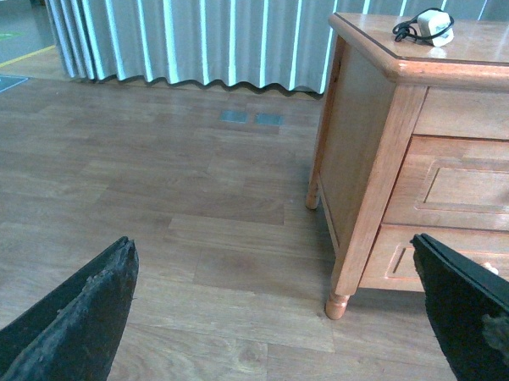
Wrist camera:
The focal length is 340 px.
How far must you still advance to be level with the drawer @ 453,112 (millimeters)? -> 317
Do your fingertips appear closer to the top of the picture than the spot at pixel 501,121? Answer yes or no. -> no
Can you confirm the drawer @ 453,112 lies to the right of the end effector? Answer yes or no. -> yes
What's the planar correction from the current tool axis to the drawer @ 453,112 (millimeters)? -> 253 to the right, then 62 down
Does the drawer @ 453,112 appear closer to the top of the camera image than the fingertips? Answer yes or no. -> yes
